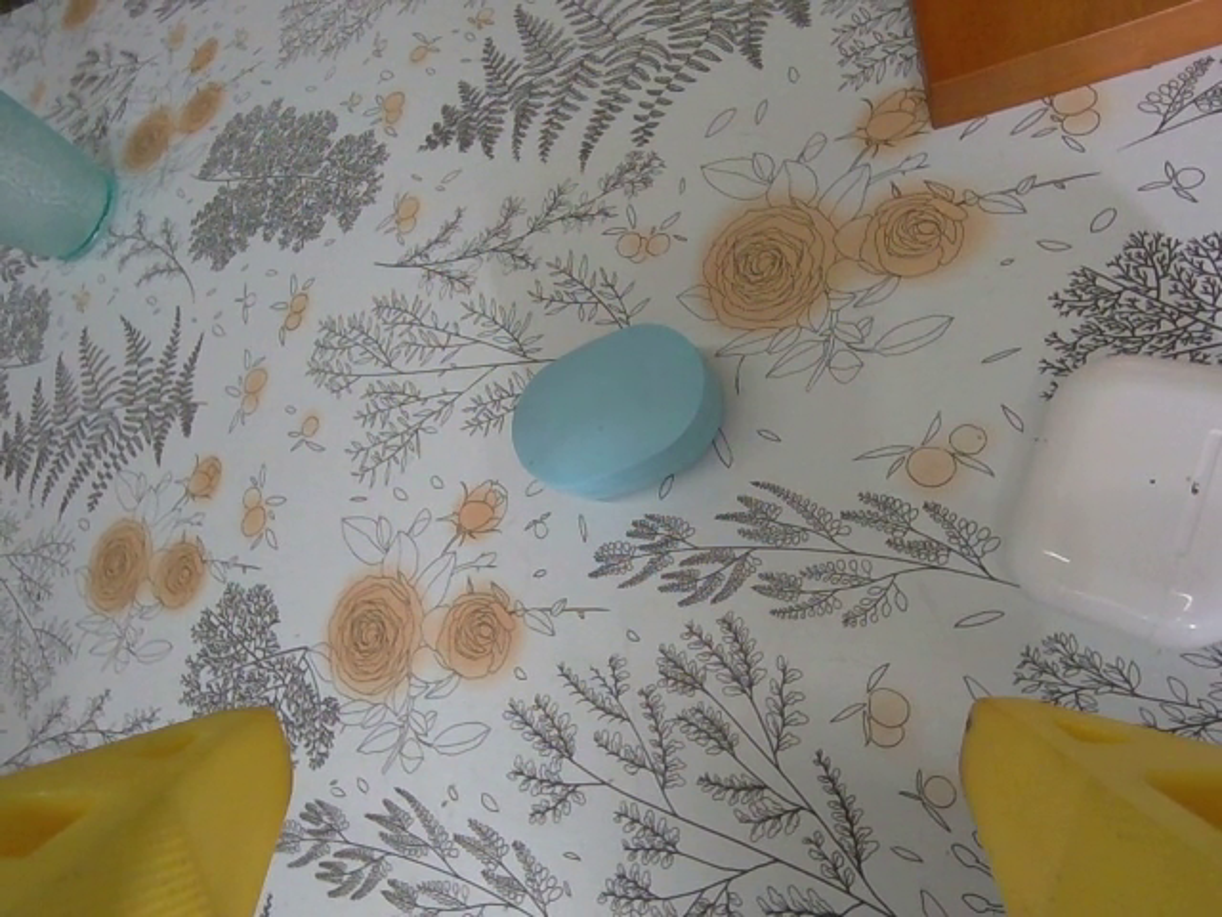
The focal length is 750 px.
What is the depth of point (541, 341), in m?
0.251
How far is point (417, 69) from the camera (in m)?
0.320
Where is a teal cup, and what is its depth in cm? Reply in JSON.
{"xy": [42, 182], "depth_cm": 36.1}
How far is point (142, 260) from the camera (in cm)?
37.2
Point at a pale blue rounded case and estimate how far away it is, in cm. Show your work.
Position in the image: (619, 409)
Edge pixels: (526, 468), (712, 366)
Apparent span = sqrt((712 - 526)**2 + (468 - 366)**2) = 212 px
Real span ~ 5.9 cm
Distance = focal length * real span / apparent span = 750 * 5.9 / 212 = 20.9 cm
